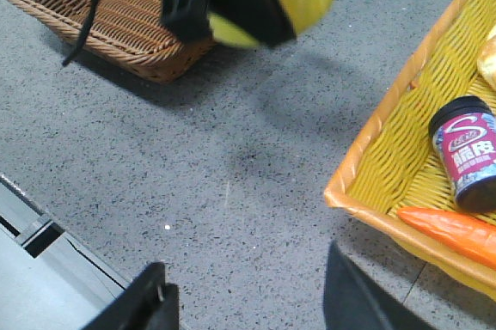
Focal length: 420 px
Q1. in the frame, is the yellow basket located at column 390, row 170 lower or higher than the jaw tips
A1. higher

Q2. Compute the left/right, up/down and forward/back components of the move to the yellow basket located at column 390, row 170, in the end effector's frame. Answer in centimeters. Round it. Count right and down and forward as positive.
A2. [+11, +4, +20]

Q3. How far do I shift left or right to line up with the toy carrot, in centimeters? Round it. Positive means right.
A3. +16

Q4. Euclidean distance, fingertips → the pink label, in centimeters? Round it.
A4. 26

